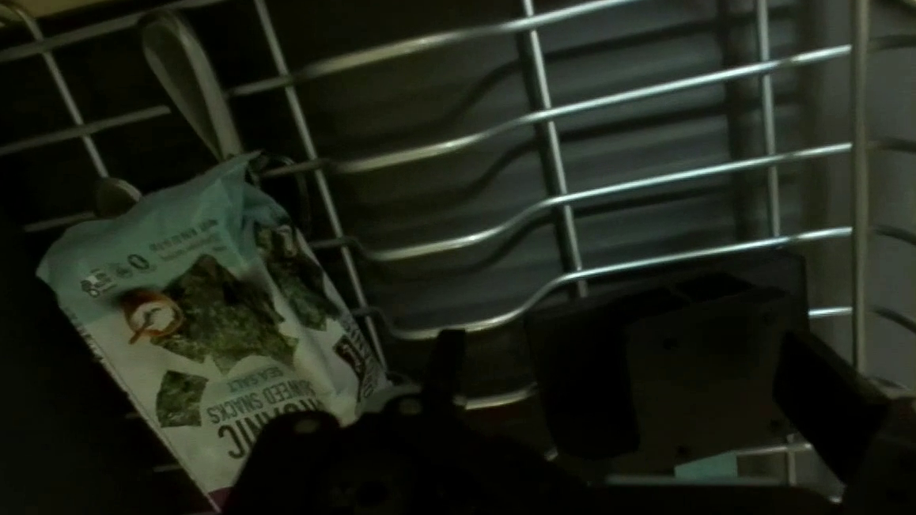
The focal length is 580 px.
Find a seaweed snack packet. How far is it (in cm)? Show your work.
Position in the image: (206, 300)
Endpoints: (118, 386), (314, 257)
Span in pixels = sqrt((314 - 118)^2 + (386 - 257)^2) = 235 px
Actual span ≈ 8.4 cm
Depth = focal length * actual span / span in pixels = 580 * 8.4 / 235 = 20.7 cm
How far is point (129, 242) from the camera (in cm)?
18.2
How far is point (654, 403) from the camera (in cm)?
18.1
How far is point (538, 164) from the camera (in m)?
0.230
